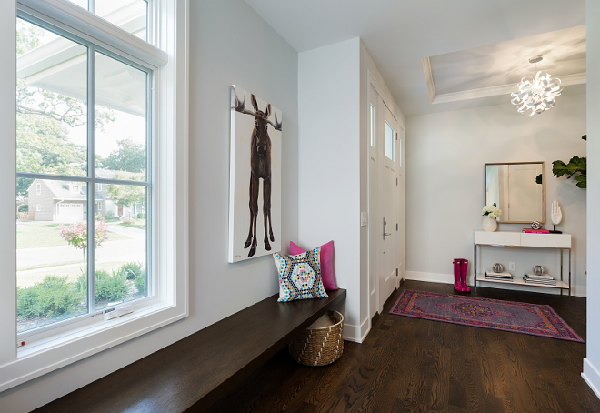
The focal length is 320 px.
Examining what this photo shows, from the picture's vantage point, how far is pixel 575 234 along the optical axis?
4039 mm

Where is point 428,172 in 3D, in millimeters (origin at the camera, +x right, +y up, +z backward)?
(1932, 512, -4859)

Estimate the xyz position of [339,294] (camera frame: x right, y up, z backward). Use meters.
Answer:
(0.31, -0.69, -2.56)

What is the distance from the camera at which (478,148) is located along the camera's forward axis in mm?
4551

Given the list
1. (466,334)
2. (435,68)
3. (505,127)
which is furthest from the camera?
(505,127)

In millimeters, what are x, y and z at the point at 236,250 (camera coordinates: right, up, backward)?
(-408, -284, -2088)

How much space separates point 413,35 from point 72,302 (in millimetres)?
2877

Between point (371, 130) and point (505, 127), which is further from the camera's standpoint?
point (505, 127)

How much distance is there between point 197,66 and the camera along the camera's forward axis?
1814 millimetres

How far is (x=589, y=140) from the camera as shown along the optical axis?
6.73ft

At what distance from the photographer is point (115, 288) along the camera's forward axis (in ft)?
4.91

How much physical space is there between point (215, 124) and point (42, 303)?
1211mm

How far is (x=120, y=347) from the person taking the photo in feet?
4.66

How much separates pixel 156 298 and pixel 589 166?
271 centimetres

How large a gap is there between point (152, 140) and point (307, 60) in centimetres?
176

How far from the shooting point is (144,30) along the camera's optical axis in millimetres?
1631

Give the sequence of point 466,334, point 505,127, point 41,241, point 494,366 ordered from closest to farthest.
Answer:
point 41,241 → point 494,366 → point 466,334 → point 505,127

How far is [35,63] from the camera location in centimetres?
121

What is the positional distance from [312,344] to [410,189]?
3.44m

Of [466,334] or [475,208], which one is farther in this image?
[475,208]

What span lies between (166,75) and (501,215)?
442 centimetres

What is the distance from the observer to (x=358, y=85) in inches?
103
